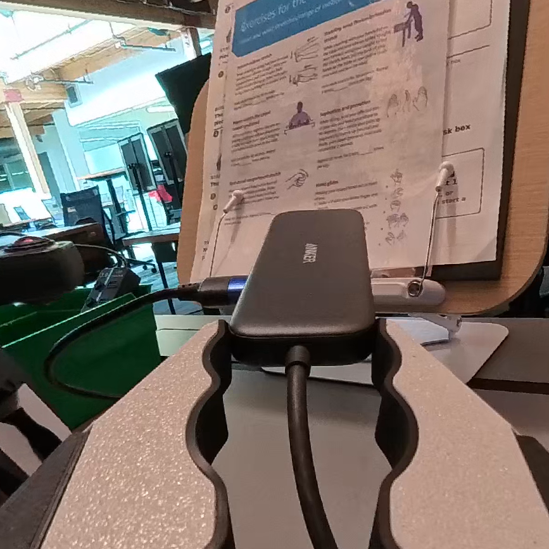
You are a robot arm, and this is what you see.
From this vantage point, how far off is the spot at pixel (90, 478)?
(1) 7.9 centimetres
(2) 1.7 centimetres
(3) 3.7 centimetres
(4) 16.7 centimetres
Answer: 1
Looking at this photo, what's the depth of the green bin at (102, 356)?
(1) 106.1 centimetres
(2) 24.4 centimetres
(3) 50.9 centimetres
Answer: 3
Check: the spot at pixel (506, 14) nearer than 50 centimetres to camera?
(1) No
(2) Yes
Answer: 2
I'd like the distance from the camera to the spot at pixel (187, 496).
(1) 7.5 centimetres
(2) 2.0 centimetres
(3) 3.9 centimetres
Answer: 1
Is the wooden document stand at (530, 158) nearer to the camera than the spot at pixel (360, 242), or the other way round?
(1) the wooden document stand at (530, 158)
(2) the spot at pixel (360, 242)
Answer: 2
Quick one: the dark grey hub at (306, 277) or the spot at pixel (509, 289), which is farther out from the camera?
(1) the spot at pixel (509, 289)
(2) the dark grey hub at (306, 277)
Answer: 1
